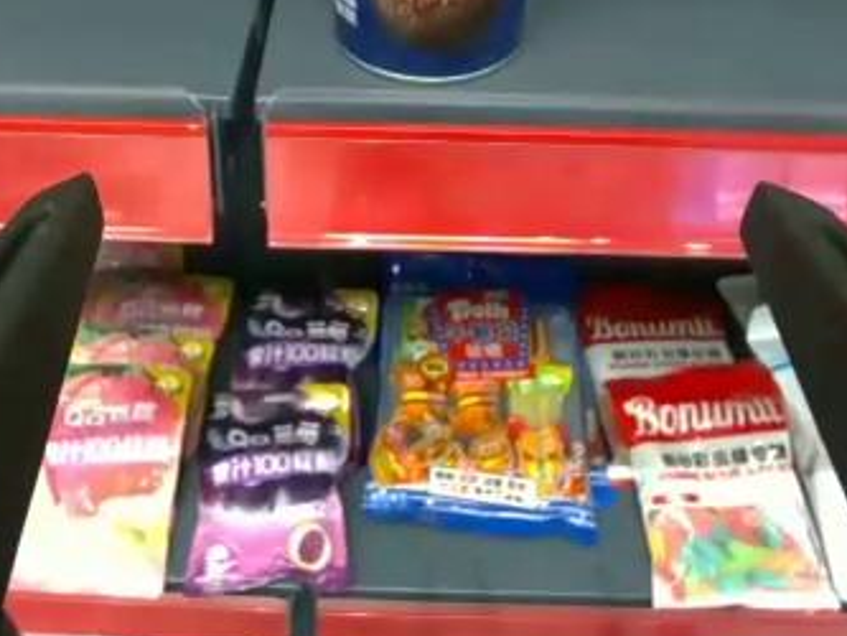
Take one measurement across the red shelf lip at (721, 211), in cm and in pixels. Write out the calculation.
Actual size ≈ 3.9 cm
Edge pixels: (720, 255), (724, 133)
Size in the image = √((724 - 720)² + (255 - 133)²) = 122 px
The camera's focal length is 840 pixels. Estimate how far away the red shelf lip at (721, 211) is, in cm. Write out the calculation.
Distance = focal length × actual size / size in the image = 840 × 3.9 / 122 = 26.9 cm
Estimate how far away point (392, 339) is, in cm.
66.4
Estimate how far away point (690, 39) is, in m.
0.289
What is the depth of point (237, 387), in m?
0.660
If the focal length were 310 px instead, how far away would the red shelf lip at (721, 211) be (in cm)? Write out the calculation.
Distance = focal length × actual size / size in the image = 310 × 3.9 / 122 = 9.9 cm
